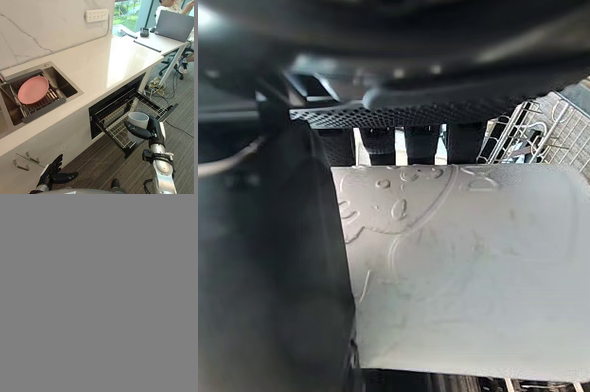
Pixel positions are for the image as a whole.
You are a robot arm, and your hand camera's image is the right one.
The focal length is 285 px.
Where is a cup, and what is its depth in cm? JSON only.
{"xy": [474, 269], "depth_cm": 7.2}
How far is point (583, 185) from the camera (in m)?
0.080
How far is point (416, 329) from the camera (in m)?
0.072
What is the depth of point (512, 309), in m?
0.070
